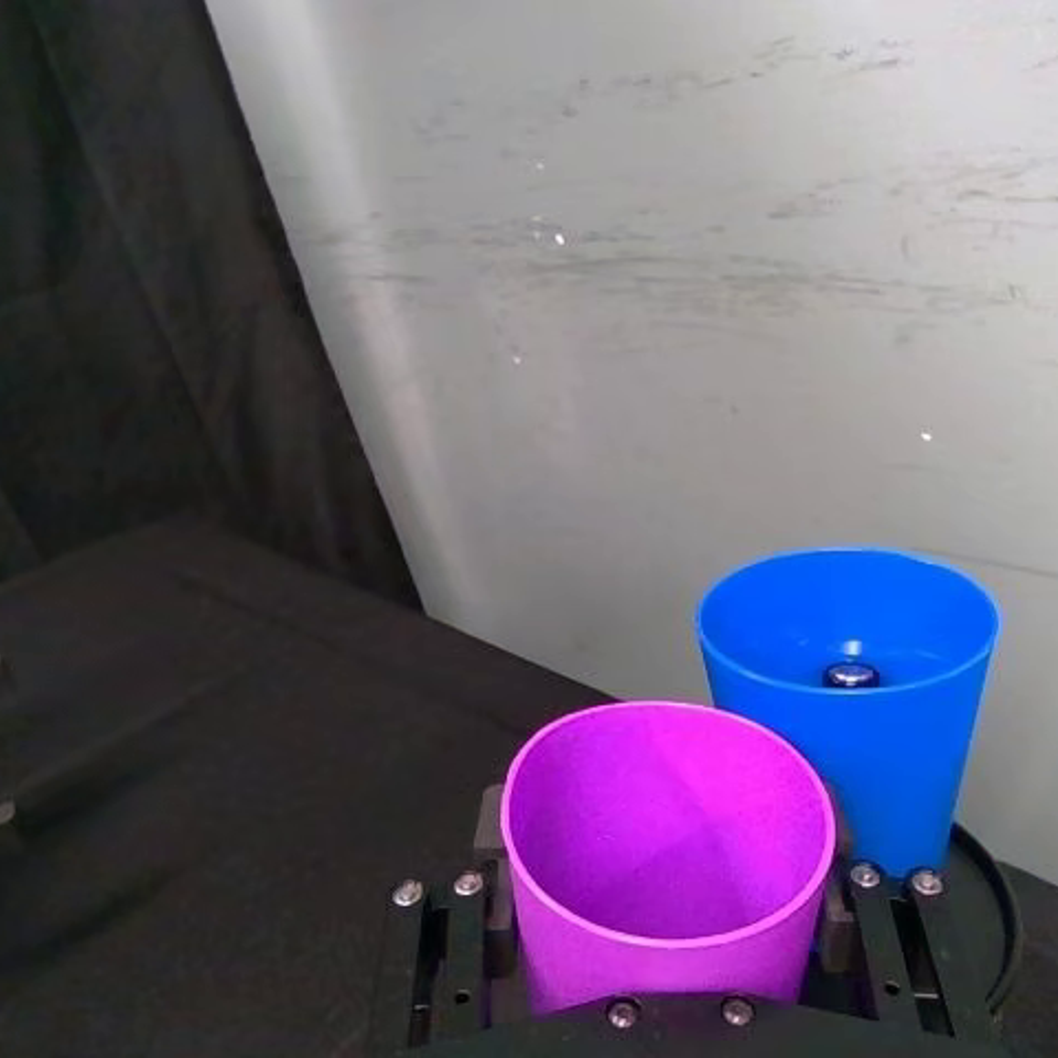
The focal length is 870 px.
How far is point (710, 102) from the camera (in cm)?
58.4
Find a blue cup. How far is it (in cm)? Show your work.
Location: (909, 732)
Edge pixels: (706, 668), (972, 731)
Span in the image = √((972 − 706)² + (731 − 668)²) = 273 px
Actual span ≈ 5.9 cm
Distance from the camera = focal length × actual span ÷ span in the image = 870 × 5.9 ÷ 273 = 18.8 cm
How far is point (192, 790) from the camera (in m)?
0.444
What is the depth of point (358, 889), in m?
0.370
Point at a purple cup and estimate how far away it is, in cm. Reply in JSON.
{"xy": [668, 827], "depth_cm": 16.5}
